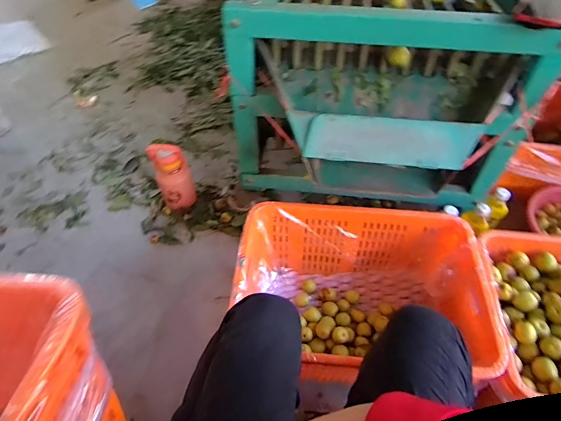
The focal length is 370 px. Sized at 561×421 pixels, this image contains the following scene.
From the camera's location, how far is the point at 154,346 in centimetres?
98.1

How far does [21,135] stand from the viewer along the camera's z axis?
1.386m

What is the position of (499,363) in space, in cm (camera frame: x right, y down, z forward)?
(39.7, 27.7, 67.8)

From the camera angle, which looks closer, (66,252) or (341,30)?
(341,30)

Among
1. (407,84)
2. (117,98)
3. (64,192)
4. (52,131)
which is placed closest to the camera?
(407,84)

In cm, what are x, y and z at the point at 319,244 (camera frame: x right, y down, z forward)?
(10.3, 9.1, 100.3)

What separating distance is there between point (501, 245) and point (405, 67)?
1.545ft

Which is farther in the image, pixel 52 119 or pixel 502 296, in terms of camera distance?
pixel 52 119

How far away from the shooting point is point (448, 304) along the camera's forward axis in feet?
2.716

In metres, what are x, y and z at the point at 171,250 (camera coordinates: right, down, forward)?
(-0.336, 0.123, 1.161)

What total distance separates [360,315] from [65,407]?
750mm

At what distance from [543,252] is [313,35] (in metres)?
0.720

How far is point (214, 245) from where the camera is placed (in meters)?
1.145

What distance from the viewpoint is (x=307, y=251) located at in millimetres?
1032

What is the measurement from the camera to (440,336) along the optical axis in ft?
1.786

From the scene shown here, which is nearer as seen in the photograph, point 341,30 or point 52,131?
point 341,30

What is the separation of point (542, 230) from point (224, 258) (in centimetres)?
92.3

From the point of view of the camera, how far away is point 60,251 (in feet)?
3.812

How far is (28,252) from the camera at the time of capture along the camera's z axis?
1.134m

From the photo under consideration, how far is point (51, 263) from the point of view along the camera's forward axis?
3.762 ft

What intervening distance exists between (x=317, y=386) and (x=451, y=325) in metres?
0.463

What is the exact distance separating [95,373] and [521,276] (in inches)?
35.48

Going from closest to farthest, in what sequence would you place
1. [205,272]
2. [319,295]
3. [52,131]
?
[319,295]
[205,272]
[52,131]
